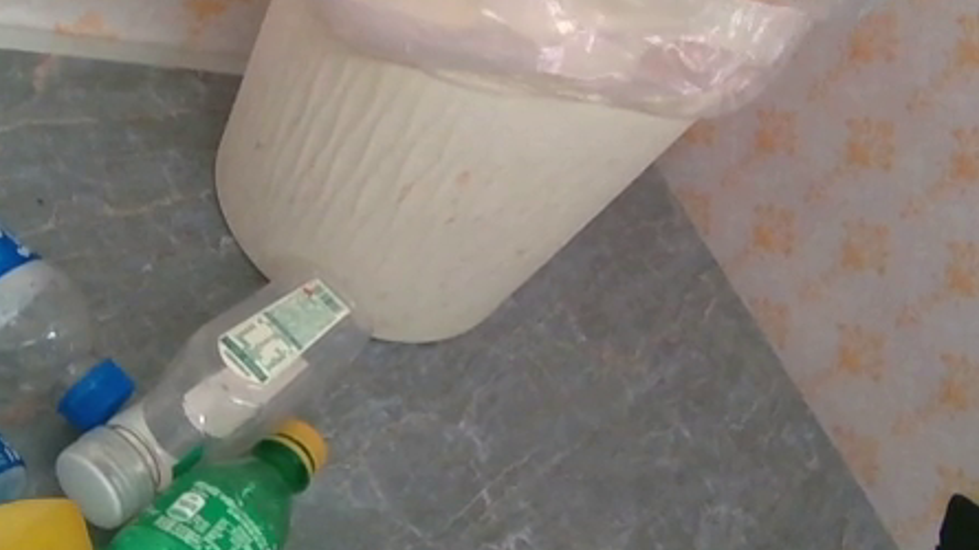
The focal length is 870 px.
When the yellow cap at (300, 436) is spotted after the white cap at (108, 471) during a straight side-to-side glance across the photo, toward which side, left or right, is the glance moving?
[A] left
[B] right
[B] right
Would turning the camera to the left make the white cap at (108, 471) drift toward the edge of the frame?
[A] yes
[B] no
[B] no
If the gripper moved a little to the right in this view, would it get closer to the yellow cap at (300, 436)?
[A] yes
[B] no
[B] no
